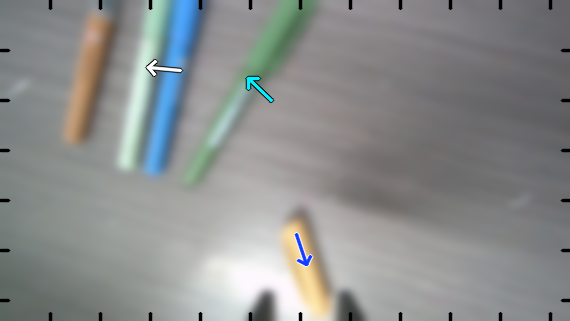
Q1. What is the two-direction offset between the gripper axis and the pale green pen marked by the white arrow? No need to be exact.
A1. left by 97 mm and up by 76 mm

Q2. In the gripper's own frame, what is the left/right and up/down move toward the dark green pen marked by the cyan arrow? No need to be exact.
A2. left by 33 mm and up by 71 mm

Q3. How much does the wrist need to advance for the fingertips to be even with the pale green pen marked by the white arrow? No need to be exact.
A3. about 96 mm

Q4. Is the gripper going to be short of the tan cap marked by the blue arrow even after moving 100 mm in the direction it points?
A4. no

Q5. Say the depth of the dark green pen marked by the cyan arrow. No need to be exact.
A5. about 137 mm

